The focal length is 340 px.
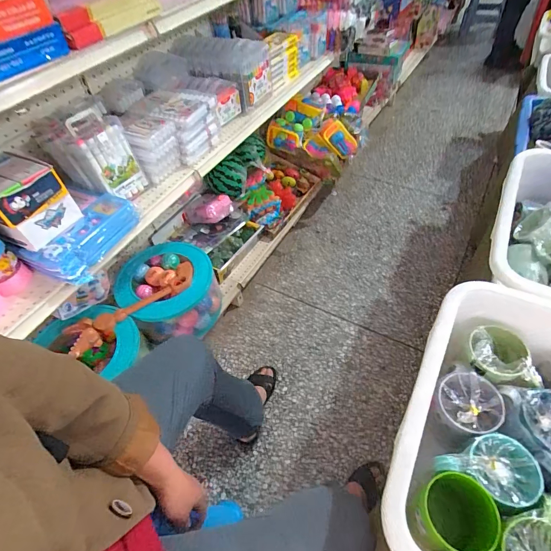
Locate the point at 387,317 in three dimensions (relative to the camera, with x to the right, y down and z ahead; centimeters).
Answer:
(41.2, 15.6, 124.3)

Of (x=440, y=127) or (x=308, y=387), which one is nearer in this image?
(x=308, y=387)

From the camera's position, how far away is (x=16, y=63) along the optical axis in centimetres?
50.3

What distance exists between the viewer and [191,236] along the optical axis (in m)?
1.255

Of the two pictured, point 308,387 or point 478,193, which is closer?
point 308,387

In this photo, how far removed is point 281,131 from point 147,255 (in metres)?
0.846

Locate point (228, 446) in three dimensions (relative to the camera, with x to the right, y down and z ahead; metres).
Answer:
(-0.138, 0.509, 1.006)

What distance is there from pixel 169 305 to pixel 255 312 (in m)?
0.398

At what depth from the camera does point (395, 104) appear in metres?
2.324

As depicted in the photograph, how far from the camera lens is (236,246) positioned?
1.263 metres

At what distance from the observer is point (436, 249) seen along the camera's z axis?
143.5cm

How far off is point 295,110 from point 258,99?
0.488m

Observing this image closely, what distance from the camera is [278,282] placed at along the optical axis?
1391 mm

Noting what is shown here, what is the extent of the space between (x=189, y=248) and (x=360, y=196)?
989 millimetres

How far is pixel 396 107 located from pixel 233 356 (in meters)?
2.073

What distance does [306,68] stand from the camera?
52.76 inches

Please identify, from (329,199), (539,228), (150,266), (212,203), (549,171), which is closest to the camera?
(539,228)

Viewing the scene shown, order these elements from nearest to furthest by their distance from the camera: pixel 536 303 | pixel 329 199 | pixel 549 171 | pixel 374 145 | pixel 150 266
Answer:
pixel 536 303 < pixel 549 171 < pixel 150 266 < pixel 329 199 < pixel 374 145

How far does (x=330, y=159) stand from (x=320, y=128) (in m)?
0.220

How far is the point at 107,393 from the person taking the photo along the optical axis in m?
0.398

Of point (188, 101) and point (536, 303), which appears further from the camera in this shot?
point (188, 101)

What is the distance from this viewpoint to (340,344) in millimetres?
1186

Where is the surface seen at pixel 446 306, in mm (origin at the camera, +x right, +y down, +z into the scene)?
(267, 49, 527)
